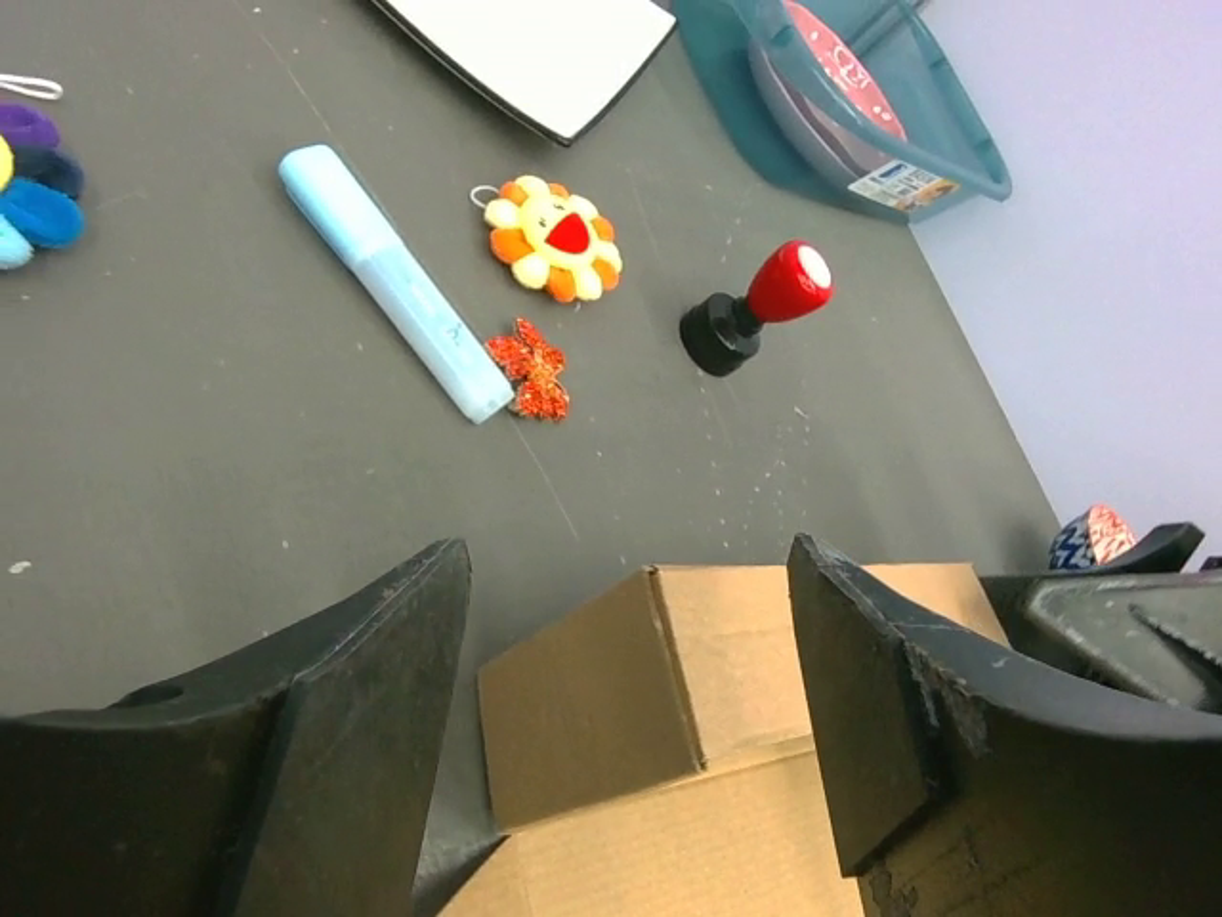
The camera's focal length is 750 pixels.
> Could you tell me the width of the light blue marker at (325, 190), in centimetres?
2.1
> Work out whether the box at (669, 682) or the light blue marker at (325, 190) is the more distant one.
light blue marker
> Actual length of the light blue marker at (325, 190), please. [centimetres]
11.7
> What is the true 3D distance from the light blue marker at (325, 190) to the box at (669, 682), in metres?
0.211
